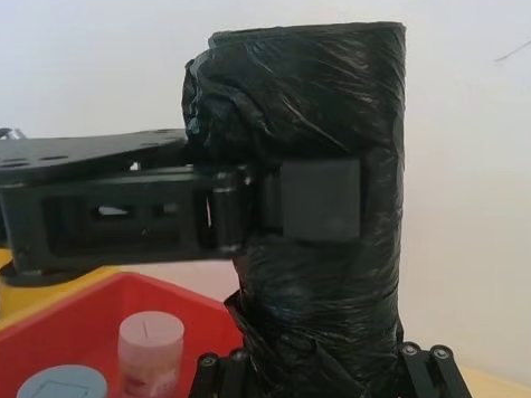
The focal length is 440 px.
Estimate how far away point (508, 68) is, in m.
0.396
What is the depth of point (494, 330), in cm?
44.7
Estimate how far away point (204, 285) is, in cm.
53.5
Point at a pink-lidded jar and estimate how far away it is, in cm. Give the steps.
Position in the image: (150, 349)
Endpoints: (120, 368), (179, 369)
Size in the image = √((179 − 120)² + (369 − 368)²) = 59 px
Physical size ≈ 4.6 cm
Distance from the camera = focal length × physical size / size in the image = 440 × 4.6 / 59 = 34.3 cm
